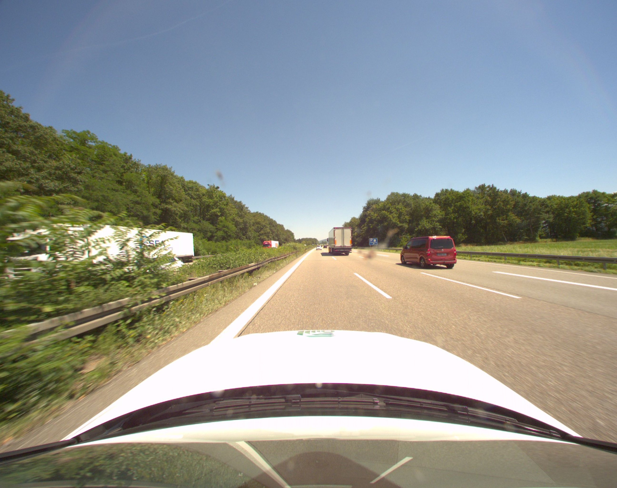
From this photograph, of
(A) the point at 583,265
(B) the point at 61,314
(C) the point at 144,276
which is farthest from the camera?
(A) the point at 583,265

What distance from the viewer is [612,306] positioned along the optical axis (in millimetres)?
5352

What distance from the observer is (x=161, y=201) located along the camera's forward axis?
57.6 meters

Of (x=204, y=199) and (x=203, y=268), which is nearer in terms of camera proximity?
(x=203, y=268)

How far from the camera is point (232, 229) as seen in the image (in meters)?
69.3

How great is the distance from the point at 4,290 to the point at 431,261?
14.7 metres

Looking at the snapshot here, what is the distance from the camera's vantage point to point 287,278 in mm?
10648

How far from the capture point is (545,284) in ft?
26.8

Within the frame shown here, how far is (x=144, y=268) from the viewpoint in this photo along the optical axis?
4.39 metres

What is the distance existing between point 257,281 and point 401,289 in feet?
18.5

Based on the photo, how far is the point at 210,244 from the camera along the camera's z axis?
57.5 meters

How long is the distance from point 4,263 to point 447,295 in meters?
8.49

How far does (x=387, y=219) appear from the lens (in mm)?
77298

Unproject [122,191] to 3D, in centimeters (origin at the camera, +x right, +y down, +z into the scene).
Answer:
(-3502, -930, 4252)

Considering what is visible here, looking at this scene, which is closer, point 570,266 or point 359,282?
point 359,282

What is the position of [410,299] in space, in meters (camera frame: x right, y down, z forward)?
(2.64, 1.52, 6.22)

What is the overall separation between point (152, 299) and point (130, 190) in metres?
53.1

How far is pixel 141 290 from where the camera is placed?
3.97 m

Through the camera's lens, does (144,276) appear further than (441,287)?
No

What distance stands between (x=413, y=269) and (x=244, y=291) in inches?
397

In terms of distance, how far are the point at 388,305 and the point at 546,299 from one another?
4.28 metres

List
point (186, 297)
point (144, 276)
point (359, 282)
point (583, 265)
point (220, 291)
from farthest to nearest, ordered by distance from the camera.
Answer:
point (583, 265)
point (359, 282)
point (220, 291)
point (186, 297)
point (144, 276)

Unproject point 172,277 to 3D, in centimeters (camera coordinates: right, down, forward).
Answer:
(-295, 71, 486)
